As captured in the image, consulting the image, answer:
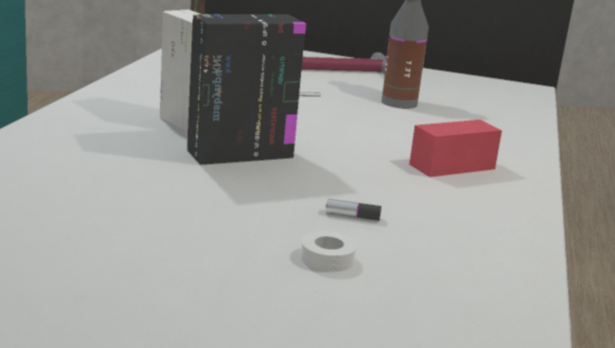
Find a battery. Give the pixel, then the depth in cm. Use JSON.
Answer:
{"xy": [353, 209], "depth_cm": 102.8}

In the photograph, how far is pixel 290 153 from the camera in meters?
1.204

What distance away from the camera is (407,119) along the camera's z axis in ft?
4.681

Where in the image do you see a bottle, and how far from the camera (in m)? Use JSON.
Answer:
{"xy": [406, 54], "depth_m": 1.450}

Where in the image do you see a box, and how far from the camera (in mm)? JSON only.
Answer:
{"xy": [244, 87], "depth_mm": 1137}

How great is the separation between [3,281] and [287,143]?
477 millimetres

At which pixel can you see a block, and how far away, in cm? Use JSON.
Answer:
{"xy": [454, 147], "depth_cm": 118.9}

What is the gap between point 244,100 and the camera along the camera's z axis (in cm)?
114.4

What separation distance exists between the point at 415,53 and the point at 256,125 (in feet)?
1.323

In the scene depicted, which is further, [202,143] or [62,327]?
[202,143]

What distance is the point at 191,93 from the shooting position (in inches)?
45.62

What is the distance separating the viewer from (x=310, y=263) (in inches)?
35.71

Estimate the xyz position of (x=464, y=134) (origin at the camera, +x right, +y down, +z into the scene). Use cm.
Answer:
(21.5, -5.4, 118.9)

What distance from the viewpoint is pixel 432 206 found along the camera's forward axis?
1.091m

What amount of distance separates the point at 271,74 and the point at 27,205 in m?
0.356

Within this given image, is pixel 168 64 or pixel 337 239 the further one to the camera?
pixel 168 64

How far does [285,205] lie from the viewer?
1.054 meters

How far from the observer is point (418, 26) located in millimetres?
1437

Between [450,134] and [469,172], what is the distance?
2.82 inches

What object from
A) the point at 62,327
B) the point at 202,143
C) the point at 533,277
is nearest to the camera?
the point at 62,327

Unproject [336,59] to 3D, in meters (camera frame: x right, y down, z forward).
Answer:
(0.055, -0.220, 1.671)
